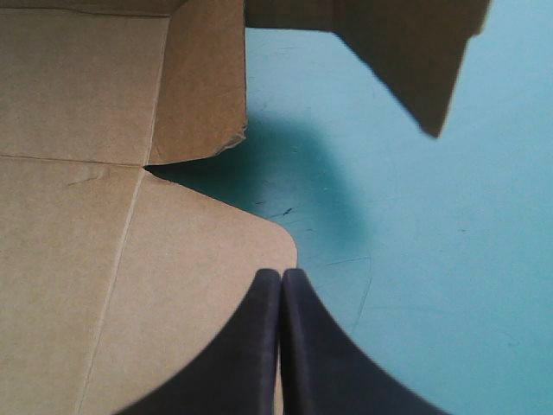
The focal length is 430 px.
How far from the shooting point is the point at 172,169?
26.0cm

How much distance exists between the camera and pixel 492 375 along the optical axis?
21.3cm

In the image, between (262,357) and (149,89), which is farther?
(149,89)

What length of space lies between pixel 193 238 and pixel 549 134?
22.7 cm

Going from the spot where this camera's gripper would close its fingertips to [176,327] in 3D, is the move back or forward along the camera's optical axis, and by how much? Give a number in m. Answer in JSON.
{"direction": "forward", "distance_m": 0.093}

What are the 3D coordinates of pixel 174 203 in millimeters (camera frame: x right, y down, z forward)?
(-59, 9, 246)

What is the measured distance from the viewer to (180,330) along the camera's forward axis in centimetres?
21.5

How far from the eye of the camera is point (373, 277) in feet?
0.77

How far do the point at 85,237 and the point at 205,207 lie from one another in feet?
0.22

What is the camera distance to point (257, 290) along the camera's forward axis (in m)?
0.10

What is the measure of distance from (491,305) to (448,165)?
0.274 feet

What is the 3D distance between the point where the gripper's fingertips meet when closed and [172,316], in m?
0.12

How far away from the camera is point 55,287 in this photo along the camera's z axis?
225mm

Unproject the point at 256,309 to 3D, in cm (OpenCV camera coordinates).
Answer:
(-0.4, 2.7, 9.4)

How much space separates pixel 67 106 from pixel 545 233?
29.5 cm

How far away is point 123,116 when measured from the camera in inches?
10.61

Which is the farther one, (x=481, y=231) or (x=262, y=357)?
(x=481, y=231)

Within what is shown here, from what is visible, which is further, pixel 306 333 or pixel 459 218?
pixel 459 218

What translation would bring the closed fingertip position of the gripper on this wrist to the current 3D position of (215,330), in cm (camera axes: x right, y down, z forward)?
(-3.2, 4.0, 9.3)

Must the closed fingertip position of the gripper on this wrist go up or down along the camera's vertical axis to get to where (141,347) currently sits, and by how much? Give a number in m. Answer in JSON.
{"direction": "down", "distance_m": 0.047}

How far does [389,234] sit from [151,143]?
5.97 inches

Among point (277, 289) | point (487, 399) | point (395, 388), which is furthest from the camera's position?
point (487, 399)

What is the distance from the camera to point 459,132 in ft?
0.89

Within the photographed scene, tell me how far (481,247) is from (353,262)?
0.07 metres

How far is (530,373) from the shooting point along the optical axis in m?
0.21

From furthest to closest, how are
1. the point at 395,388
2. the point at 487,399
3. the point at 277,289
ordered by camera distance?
the point at 487,399 > the point at 277,289 > the point at 395,388

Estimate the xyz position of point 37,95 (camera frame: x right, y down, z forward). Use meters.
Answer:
(-0.152, -0.059, 0.275)
